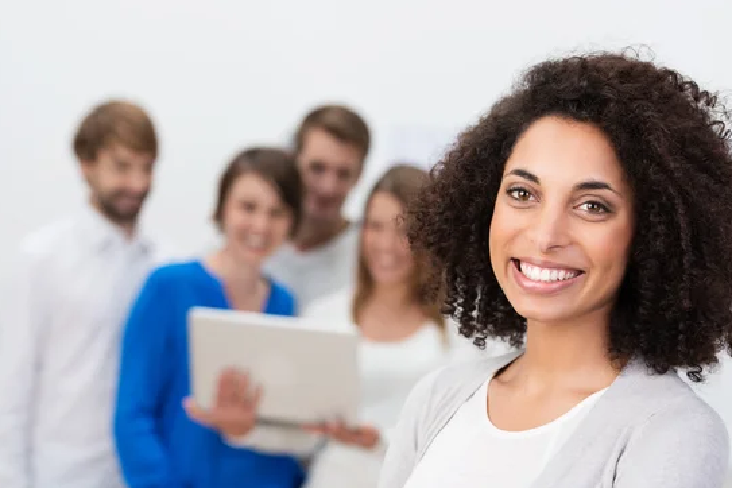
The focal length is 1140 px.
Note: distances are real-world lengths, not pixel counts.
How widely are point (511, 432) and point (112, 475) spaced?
163cm

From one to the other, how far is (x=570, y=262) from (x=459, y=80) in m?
2.19

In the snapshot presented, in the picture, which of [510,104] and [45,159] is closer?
[510,104]

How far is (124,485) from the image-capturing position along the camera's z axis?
2.75 m

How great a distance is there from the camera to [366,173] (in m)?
3.51

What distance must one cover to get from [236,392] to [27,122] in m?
1.68

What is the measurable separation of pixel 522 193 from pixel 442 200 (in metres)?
0.20

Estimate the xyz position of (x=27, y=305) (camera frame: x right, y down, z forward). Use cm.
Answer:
(-78, 14, 265)

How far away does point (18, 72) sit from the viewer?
3770 millimetres

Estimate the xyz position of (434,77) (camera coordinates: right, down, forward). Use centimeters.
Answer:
(21, -50, 344)

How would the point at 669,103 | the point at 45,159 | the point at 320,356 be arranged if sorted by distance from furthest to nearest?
1. the point at 45,159
2. the point at 320,356
3. the point at 669,103

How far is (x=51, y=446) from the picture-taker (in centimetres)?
270

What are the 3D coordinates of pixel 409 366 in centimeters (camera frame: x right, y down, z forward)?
(10, 27, 256)

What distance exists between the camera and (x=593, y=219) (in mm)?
1270

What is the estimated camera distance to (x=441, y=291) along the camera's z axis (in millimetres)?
1579

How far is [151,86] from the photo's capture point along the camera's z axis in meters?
3.75

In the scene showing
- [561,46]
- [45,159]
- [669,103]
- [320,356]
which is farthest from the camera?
[45,159]

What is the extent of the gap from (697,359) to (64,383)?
5.76 feet

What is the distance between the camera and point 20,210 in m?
3.81

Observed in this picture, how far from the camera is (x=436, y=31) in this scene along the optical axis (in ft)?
11.3

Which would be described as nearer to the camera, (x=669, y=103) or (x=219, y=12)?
(x=669, y=103)

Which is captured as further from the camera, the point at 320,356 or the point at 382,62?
the point at 382,62

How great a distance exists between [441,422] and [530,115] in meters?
0.40
